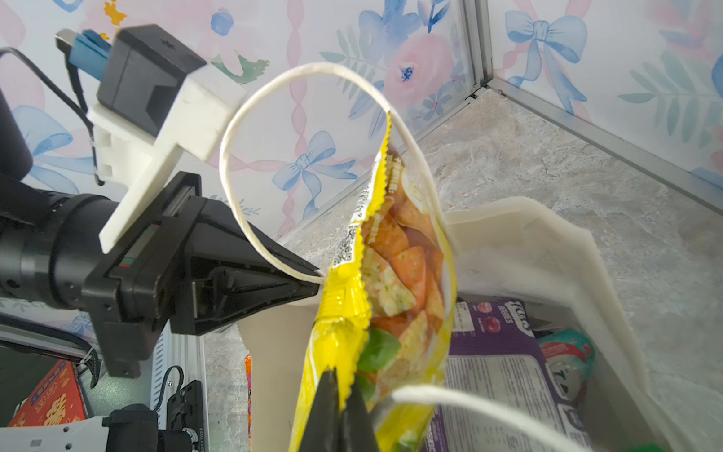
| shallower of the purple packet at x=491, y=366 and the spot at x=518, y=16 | the purple packet at x=491, y=366 |
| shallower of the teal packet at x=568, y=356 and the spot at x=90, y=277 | the spot at x=90, y=277 |
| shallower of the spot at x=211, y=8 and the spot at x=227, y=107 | the spot at x=227, y=107 |
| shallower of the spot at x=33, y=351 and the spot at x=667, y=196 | the spot at x=667, y=196 |
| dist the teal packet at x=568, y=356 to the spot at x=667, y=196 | 28 cm |
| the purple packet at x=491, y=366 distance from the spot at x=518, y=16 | 50 cm |
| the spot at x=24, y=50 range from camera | 32 cm |
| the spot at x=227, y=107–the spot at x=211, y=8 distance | 37 cm |
